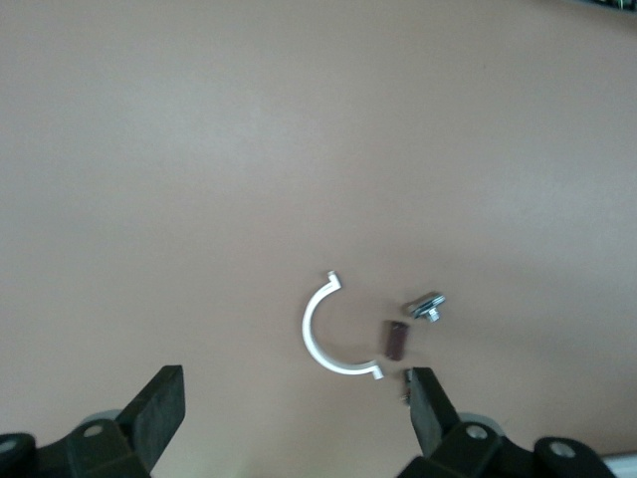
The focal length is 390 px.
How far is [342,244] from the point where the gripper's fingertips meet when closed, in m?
0.484

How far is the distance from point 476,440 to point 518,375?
660 mm

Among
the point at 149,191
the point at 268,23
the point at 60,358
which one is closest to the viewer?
the point at 268,23

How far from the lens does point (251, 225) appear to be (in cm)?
64.3

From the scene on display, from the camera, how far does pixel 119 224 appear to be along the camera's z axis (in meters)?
0.651

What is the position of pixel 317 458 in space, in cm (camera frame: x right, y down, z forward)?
(-0.8, 39.1, 69.7)

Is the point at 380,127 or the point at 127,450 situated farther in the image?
the point at 380,127

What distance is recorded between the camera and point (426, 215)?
631 millimetres

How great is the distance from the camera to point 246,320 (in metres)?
0.666

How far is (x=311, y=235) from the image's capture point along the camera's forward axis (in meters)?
0.642

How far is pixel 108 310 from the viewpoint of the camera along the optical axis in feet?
2.206

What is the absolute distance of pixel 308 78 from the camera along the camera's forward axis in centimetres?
60.9

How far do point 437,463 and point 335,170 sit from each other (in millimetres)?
564

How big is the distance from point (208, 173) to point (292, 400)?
1.375ft

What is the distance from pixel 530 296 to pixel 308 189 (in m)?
0.413

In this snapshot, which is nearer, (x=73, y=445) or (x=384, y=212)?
(x=73, y=445)

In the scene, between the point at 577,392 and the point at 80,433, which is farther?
the point at 577,392

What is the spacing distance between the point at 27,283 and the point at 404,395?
69.1 centimetres

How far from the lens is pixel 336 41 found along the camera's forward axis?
59.9cm

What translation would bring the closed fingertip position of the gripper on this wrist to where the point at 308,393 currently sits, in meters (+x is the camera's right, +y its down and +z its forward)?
(-0.014, 0.204, 0.516)

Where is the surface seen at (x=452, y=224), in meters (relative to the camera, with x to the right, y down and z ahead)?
(0.214, -0.031, 0.631)

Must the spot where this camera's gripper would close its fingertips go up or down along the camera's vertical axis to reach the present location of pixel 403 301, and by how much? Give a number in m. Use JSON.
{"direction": "down", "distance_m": 0.036}

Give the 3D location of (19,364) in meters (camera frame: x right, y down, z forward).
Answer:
(-0.547, 0.220, 0.692)

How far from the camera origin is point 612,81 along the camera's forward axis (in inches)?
23.31

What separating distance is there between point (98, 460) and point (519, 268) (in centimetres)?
66.6

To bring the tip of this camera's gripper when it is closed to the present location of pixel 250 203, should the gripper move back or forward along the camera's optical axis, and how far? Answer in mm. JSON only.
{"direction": "forward", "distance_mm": 474}

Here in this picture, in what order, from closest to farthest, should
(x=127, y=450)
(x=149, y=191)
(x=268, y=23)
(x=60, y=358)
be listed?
(x=127, y=450) < (x=268, y=23) < (x=149, y=191) < (x=60, y=358)
